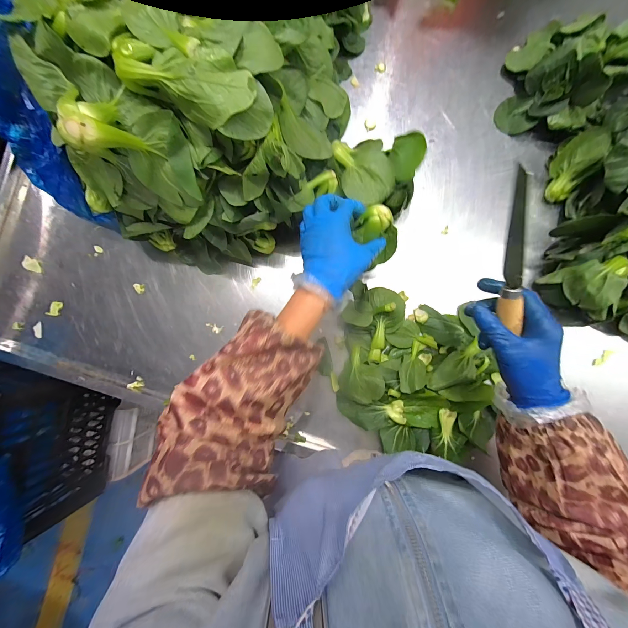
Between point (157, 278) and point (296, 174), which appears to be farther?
point (157, 278)

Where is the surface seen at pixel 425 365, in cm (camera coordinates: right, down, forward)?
(16.6, 7.6, 41.7)

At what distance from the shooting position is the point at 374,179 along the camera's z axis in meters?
0.40

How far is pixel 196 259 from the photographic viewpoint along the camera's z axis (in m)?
0.48

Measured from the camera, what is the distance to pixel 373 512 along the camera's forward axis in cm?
21.3

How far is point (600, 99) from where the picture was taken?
0.38 m

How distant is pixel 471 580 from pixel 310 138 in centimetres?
44.6

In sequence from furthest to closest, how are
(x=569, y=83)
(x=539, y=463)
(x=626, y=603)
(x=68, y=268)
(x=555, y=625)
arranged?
(x=68, y=268) → (x=569, y=83) → (x=539, y=463) → (x=626, y=603) → (x=555, y=625)

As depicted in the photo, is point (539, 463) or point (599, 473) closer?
point (599, 473)

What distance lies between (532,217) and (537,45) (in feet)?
0.89

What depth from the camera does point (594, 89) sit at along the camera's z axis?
14.48 inches

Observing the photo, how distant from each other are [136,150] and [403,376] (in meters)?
0.44

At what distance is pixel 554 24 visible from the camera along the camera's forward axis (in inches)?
17.16

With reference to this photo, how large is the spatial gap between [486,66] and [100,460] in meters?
1.19

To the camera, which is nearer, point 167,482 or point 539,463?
point 167,482

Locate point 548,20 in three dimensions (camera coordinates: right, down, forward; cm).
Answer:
(38.0, -47.6, 44.1)

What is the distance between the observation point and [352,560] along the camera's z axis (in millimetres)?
192

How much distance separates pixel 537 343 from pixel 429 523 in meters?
0.19

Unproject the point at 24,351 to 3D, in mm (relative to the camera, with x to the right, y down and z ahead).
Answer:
(-534, 68, 511)

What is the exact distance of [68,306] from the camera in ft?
1.71

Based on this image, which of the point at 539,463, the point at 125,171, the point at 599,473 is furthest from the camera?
the point at 125,171

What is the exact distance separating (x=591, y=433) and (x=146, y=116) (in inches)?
21.47

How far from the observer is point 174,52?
0.900 feet
